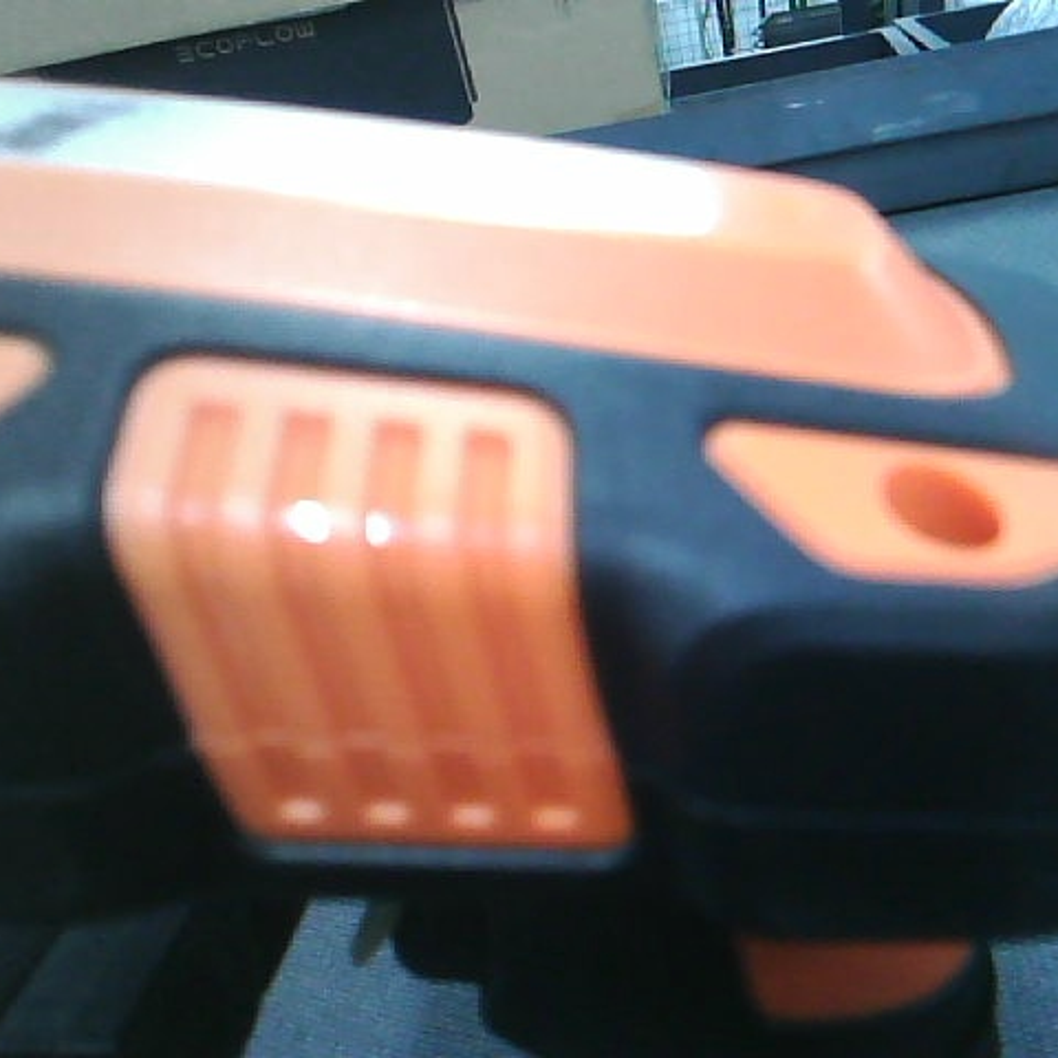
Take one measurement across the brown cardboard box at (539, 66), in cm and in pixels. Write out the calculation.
Real size: about 10.9 cm
Edges: (470, 66), (657, 66)
Apparent size = 657 - 470 = 187 px
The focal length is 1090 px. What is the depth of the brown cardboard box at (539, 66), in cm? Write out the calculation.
Distance = focal length * real size / apparent size = 1090 * 10.9 / 187 = 63.5 cm
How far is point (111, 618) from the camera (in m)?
0.050
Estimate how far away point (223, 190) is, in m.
0.062
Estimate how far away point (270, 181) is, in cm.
6.3
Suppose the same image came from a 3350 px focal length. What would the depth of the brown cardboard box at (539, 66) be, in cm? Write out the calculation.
Distance = focal length * real size / apparent size = 3350 * 10.9 / 187 = 195.3 cm
